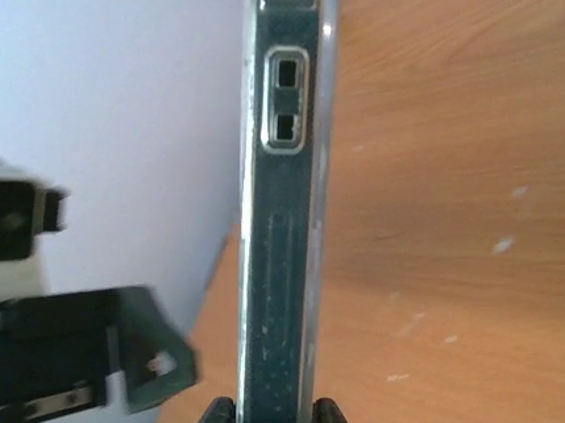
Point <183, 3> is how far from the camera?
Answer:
74.7 cm
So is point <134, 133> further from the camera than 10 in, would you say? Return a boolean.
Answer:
True
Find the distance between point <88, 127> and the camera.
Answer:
68.2 cm
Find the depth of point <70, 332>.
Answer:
25.2 cm
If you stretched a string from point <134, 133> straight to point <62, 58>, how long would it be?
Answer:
13.0 cm
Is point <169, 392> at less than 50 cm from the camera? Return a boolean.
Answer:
True
